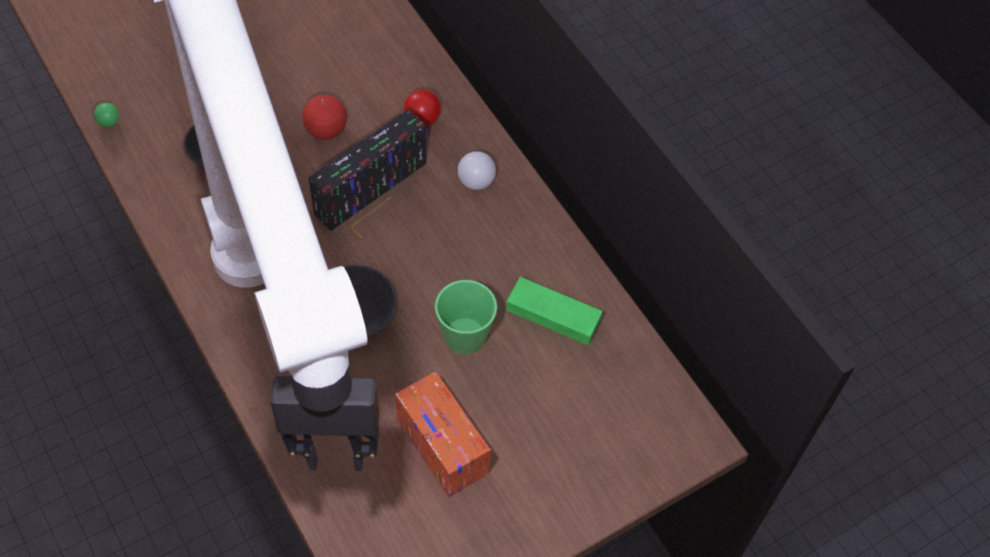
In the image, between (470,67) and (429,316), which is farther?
(470,67)

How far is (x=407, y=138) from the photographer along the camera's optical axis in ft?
6.097

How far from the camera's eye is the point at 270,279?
1.165 meters

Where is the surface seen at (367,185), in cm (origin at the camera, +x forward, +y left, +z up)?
(186.8, 18.4, 13.5)

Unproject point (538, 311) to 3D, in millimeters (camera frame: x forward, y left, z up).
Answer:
(1797, -61, -46)

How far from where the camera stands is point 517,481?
5.551ft

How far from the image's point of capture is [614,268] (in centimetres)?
212.5

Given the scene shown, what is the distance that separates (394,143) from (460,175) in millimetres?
114

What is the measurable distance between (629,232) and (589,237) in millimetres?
160

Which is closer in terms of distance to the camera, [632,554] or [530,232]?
[530,232]

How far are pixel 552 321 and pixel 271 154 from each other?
707mm

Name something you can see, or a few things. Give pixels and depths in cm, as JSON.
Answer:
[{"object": "cup", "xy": [465, 315], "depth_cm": 180.6}, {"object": "ball", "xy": [424, 106], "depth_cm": 194.2}]

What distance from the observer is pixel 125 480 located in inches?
100.17

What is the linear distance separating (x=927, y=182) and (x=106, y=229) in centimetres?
187.2

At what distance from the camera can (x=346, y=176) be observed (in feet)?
5.965

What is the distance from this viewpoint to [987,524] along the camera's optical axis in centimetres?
256.3

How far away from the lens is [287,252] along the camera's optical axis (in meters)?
1.157

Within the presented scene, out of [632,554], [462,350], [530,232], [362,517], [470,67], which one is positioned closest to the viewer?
[362,517]
